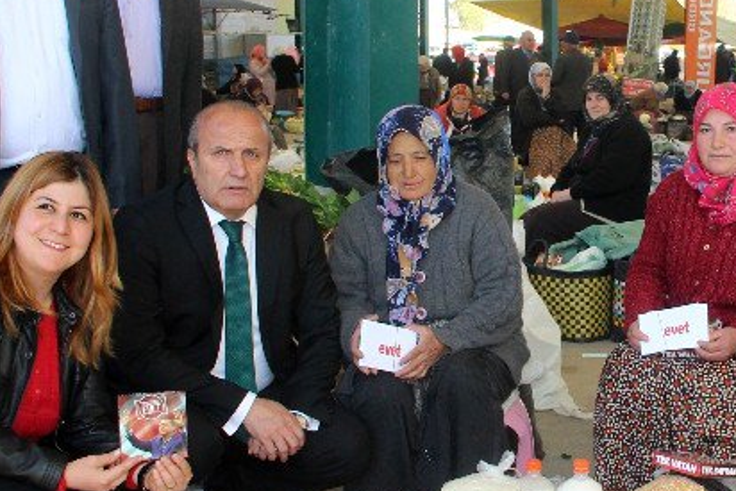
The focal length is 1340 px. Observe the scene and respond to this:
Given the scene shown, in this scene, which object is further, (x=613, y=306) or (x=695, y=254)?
(x=613, y=306)

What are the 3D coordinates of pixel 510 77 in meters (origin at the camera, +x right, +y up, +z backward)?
(1.52, 1.81, -14.31)

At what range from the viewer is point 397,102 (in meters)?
5.22

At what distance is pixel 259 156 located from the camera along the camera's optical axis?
12.5 feet

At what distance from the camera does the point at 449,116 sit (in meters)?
10.7

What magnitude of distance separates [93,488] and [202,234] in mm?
883

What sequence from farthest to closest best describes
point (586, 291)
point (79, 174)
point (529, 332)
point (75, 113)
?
point (586, 291) > point (529, 332) > point (75, 113) > point (79, 174)

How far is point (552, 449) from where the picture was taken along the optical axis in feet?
15.7

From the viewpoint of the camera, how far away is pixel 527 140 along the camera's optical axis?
39.7 ft

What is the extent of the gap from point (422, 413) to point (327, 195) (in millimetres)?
1379

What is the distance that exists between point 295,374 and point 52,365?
840 millimetres

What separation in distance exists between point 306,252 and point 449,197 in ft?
1.51

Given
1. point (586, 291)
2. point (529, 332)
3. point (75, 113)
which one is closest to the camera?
point (75, 113)

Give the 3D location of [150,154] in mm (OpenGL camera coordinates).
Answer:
(-666, 284, -4334)

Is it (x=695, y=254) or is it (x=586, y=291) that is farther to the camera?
(x=586, y=291)

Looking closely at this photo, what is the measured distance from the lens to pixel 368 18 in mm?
5157

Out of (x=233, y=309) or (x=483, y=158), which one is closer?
(x=233, y=309)

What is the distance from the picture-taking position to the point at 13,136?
3.79 m

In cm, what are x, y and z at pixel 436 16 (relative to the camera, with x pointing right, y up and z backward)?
(222, 732, -4300)

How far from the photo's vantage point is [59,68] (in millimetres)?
3839

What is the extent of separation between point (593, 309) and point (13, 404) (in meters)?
3.85

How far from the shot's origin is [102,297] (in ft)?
11.0

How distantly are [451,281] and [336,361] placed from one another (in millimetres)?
417
